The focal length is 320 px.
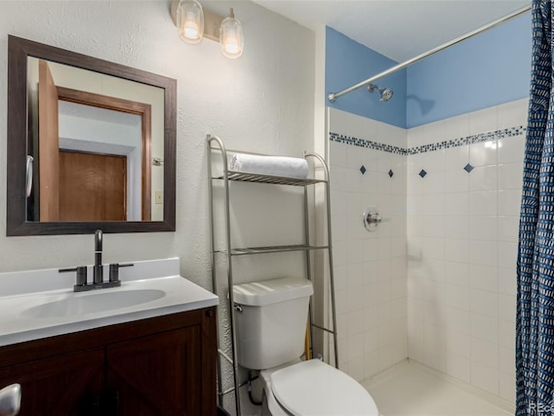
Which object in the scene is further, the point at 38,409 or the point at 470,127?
the point at 470,127

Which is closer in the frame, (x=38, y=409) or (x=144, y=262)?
(x=38, y=409)

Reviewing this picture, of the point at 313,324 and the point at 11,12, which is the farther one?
the point at 313,324

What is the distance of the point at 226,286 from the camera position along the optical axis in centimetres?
166

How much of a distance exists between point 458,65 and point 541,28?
50.4 inches

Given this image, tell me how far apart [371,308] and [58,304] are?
1794 mm

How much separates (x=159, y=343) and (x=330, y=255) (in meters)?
1.04

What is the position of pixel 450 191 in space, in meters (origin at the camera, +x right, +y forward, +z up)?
(1.19, 2.17, 0.11)

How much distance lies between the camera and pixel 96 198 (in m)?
1.36

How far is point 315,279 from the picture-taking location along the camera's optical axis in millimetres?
1996

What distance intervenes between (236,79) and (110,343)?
1.37 metres

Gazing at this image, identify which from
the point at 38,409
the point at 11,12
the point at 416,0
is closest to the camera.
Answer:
the point at 38,409

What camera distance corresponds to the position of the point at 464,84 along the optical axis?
2.12 m

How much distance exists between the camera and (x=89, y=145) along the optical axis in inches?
53.5

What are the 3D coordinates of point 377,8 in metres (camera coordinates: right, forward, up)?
(0.58, 1.83, 1.15)

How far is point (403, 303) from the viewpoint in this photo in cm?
240

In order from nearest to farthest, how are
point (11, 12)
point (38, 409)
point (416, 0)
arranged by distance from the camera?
point (38, 409), point (11, 12), point (416, 0)

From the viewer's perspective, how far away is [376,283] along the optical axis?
221cm

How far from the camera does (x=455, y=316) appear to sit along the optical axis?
213cm

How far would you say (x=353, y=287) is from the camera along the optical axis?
2.06 m

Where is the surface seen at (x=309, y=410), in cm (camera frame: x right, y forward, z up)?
(12, 118, -75)

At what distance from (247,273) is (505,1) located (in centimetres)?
209

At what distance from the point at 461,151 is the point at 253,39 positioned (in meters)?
1.52
